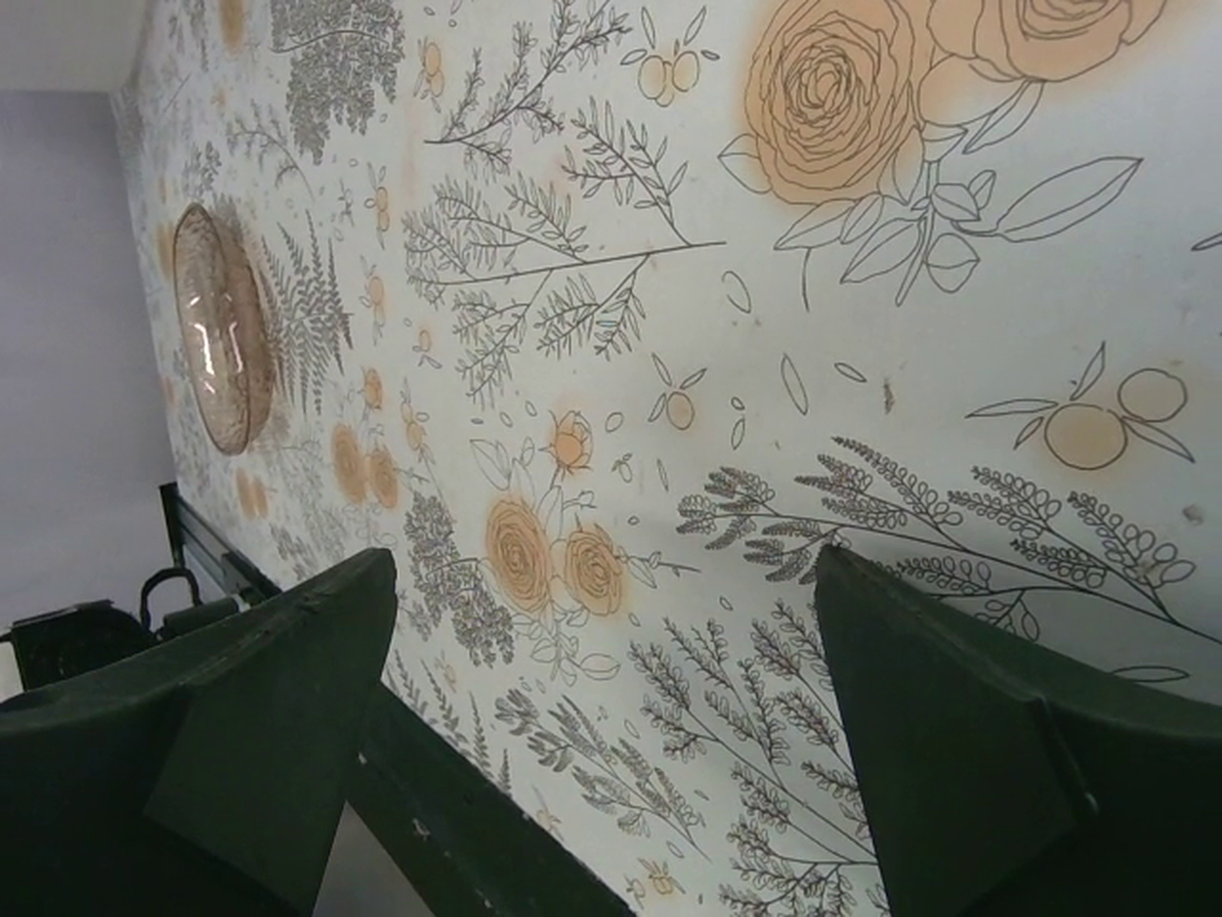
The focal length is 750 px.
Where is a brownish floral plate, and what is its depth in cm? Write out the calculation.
Pixel: (214, 281)
Opposite edges: (200, 205), (245, 448)
Size in pixels = √((245 - 200)² + (448 - 205)²) = 247 px
Physical size ≈ 14.0 cm
Distance = focal length · physical size / size in pixels = 750 · 14.0 / 247 = 42.5 cm
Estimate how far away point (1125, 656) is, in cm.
11.8
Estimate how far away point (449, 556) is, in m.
0.298
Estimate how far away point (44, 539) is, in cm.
70.9
